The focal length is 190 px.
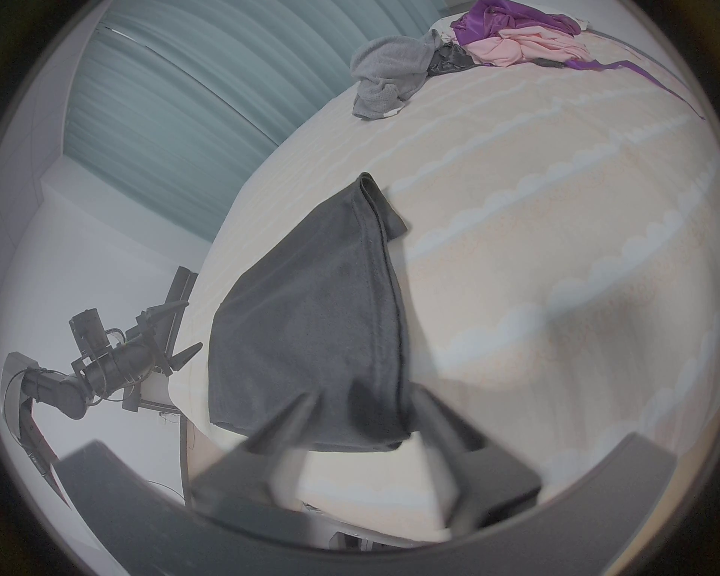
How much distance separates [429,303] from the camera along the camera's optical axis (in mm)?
116

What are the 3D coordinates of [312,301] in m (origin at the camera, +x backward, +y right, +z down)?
(-0.172, -0.042, 0.012)

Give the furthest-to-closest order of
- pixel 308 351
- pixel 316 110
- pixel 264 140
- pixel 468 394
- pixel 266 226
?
pixel 264 140
pixel 316 110
pixel 266 226
pixel 308 351
pixel 468 394

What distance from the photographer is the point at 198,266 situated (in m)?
1.945

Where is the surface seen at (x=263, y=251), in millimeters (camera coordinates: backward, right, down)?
(-318, -169, -66)

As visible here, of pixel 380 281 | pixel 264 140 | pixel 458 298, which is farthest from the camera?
pixel 264 140

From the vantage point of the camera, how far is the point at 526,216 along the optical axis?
95 millimetres

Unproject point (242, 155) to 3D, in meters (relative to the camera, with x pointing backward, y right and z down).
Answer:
(-1.295, -0.992, -1.127)

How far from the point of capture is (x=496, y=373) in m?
0.079

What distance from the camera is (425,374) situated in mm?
101

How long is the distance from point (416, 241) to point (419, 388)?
100 millimetres

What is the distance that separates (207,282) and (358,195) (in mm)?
677

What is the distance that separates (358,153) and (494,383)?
313 millimetres

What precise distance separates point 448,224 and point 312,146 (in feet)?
1.661

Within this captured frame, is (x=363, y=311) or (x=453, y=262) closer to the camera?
(x=453, y=262)

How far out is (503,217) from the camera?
0.105 m

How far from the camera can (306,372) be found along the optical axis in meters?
0.149

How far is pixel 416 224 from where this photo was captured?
14.5cm

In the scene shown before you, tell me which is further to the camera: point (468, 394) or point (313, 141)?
point (313, 141)

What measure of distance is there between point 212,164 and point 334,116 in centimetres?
157.3

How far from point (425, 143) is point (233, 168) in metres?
1.934

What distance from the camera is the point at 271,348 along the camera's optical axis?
18.5 centimetres

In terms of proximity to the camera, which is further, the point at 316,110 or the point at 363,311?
the point at 316,110
